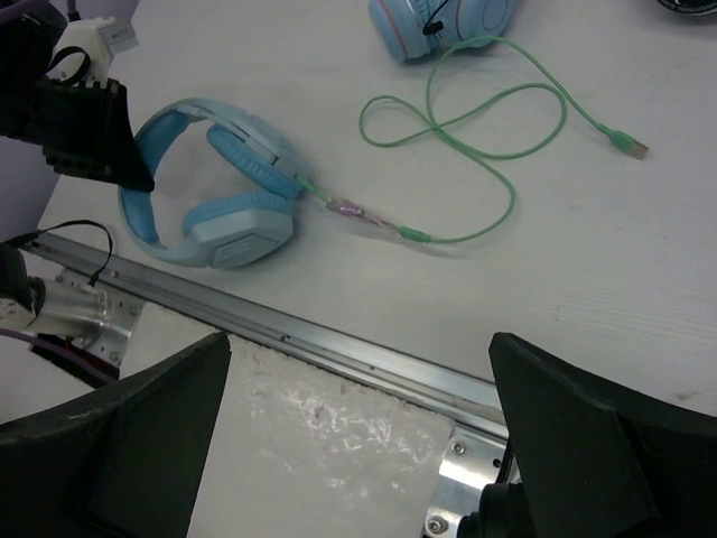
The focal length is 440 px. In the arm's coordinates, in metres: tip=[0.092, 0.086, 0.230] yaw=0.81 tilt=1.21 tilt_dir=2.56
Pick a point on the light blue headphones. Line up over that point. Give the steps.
Light blue headphones: pixel (415, 27)
Going straight down, the gripper lands at: (488, 385)
Gap right in the image ~ -0.024 m
Gap up in the image ~ 0.327 m
Image right, in the arm's axes = (cos(yaw), sin(yaw)) = (cos(0.81), sin(0.81)) = (0.689, 0.724)
Image up, in the arm's axes = (-sin(yaw), cos(yaw)) = (-0.724, 0.689)
Move = gap right * image right + gap up * image up = -0.024 * (0.689, 0.724) + 0.327 * (-0.724, 0.689) = (-0.253, 0.208) m
Target = tip + move = (0.092, 0.086) + (-0.253, 0.208) = (-0.161, 0.294) m
Distance to move = sqrt((-0.253)**2 + 0.208**2) = 0.328 m
Already lined up (within 0.02 m)? 0.328 >= 0.02, so no
